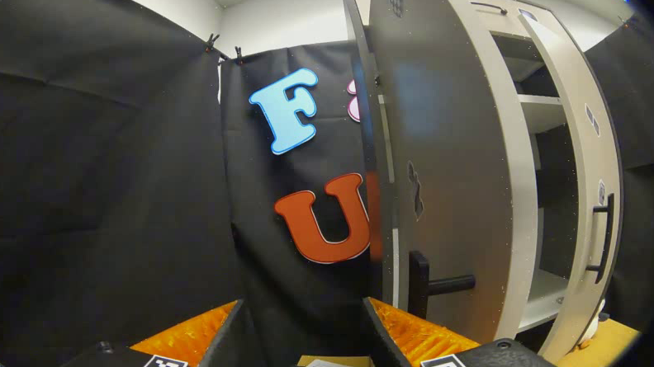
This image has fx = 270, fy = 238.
Prompt: Report the point-to-point distance between point (368, 10) and point (334, 263). Report lengths in cm. Digits only.
Response: 89.0

Prompt: If I drew a straight line from point (298, 114) to point (181, 7), how long would it be (cm)? Digits only.
Response: 97.9

Prompt: Please report the distance between the lens and point (298, 114). Report lengths in cm. Digits only.
Response: 92.9

Prompt: Compute the norm of the vector from point (507, 35) to point (269, 150). Report lengths in cm. Digits only.
Response: 83.7

Prompt: Please determine whether point (269, 150) is closer to the camera than point (368, 10).
Response: no

Prompt: Can you tell how far point (88, 178) is from the camera (cm)? Digits only.
Response: 39.6

Prompt: Could you estimate how far point (507, 35) is from the camera (cm)? Digits only.
Response: 31.5

Prompt: Checking: how far is point (181, 7) from my camera right now (cm)? Digits only.
Response: 91.5

